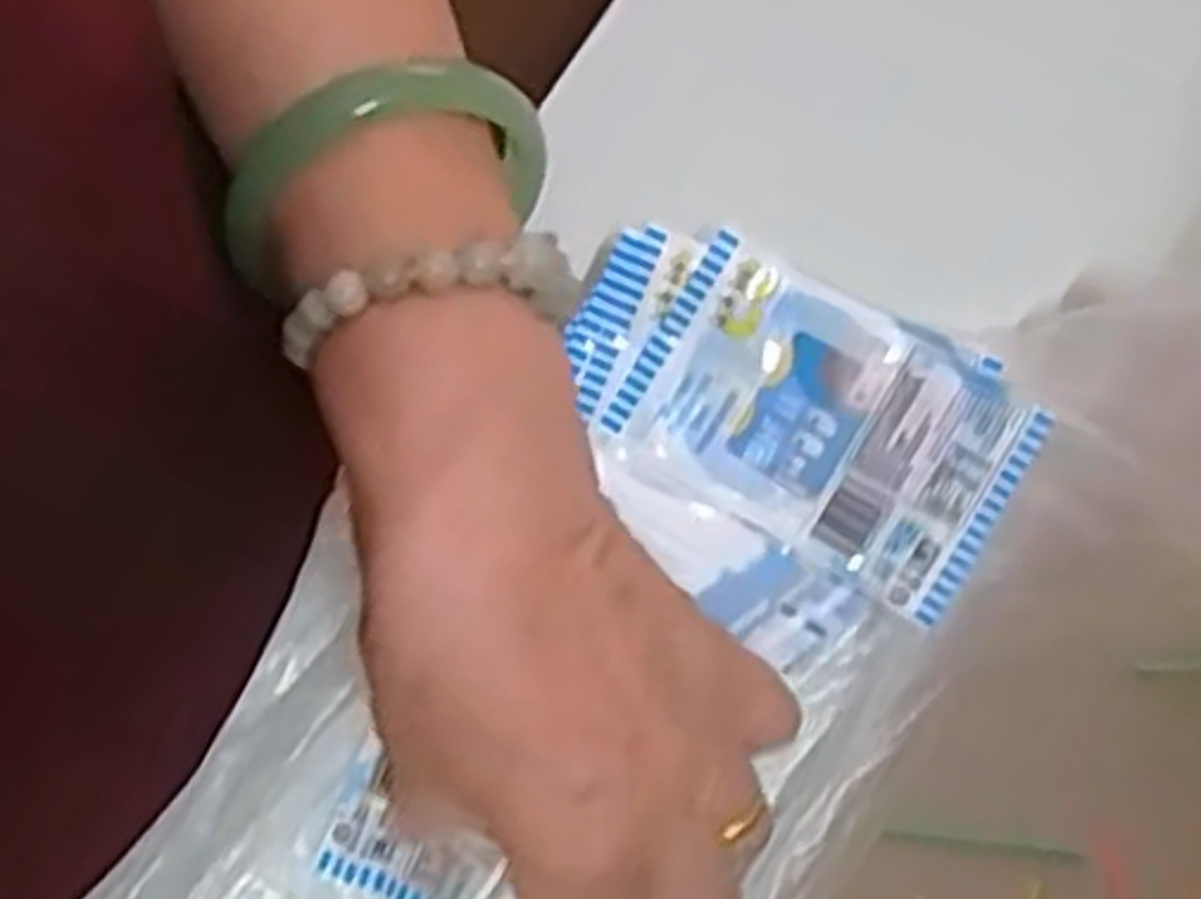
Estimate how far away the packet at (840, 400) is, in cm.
38.4
